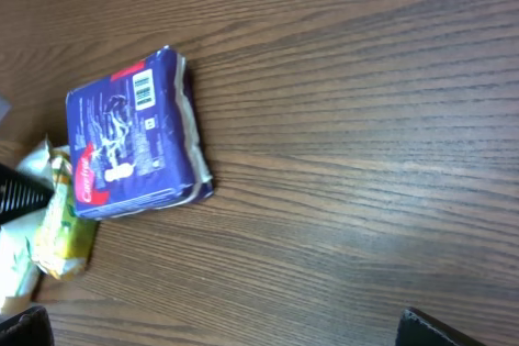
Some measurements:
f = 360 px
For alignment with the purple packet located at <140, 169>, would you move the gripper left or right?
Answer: Confirmed: left.
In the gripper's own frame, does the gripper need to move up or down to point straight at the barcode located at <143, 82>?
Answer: It's up.
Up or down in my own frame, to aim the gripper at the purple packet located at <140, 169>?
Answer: Shift down.
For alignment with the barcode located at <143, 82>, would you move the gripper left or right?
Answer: Confirmed: left.
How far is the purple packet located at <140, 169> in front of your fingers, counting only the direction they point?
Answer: Roughly 0.20 m ahead of the tips.
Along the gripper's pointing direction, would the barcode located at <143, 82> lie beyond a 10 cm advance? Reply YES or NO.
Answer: YES.
